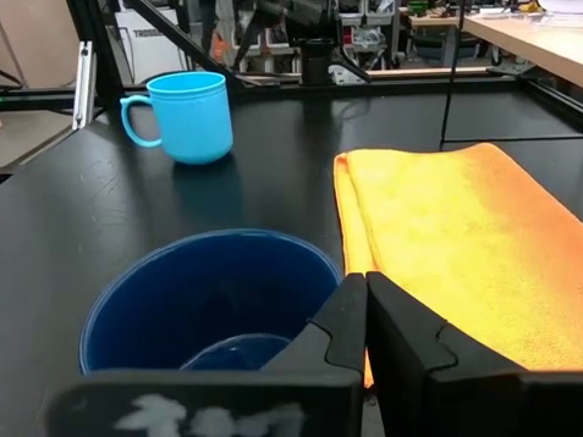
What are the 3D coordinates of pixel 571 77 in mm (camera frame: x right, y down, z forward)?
(183, -93, 239)

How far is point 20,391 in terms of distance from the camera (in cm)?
24.9

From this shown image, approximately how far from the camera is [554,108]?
57.7 cm

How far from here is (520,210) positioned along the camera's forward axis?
34.5 cm

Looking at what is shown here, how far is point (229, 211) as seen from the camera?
1.305 feet

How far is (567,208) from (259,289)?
0.314m

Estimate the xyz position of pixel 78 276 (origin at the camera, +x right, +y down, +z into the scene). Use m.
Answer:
(-0.172, 0.047, 0.334)

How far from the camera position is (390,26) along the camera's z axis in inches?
106.80

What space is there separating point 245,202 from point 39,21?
3.914m

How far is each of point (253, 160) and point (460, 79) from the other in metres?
0.442

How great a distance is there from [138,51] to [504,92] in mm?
3325

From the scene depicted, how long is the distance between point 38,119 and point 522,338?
402.8 centimetres

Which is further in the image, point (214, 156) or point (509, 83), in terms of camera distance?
point (509, 83)

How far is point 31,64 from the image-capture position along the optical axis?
10.962 feet

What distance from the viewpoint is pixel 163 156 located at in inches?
20.62

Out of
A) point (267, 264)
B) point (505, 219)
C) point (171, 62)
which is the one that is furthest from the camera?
point (171, 62)

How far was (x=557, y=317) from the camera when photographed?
242mm

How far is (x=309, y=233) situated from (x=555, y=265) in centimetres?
20.0

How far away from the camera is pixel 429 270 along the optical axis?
0.292 metres

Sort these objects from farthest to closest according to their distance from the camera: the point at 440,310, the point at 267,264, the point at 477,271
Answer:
the point at 477,271 → the point at 440,310 → the point at 267,264

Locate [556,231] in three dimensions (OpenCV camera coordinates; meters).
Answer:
(0.225, 0.011, 0.313)

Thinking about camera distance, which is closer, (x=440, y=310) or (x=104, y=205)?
(x=440, y=310)

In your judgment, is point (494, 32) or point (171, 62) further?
point (171, 62)
